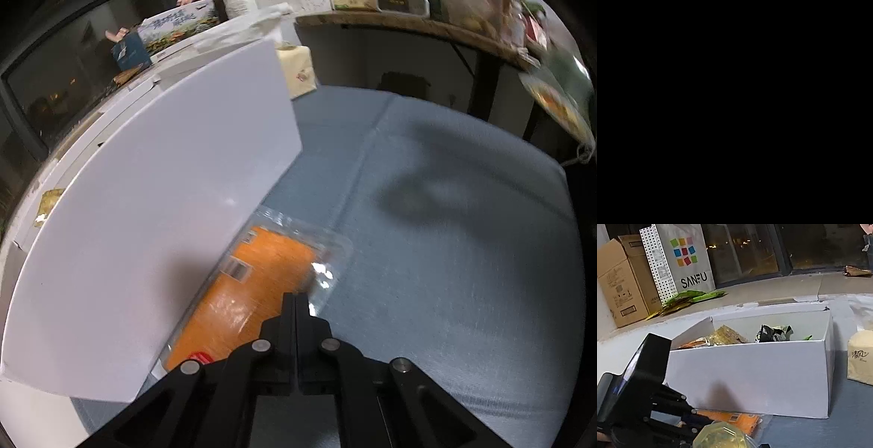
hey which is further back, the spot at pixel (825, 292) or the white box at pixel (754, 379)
The spot at pixel (825, 292).

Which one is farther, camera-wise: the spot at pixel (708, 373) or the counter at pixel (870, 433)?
The spot at pixel (708, 373).

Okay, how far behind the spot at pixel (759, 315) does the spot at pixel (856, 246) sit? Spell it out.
Three hundred sixteen millimetres.

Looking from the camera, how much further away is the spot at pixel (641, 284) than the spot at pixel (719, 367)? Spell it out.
Five hundred twenty-eight millimetres.

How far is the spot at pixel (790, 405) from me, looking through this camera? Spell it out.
Two hundred ninety-four millimetres.

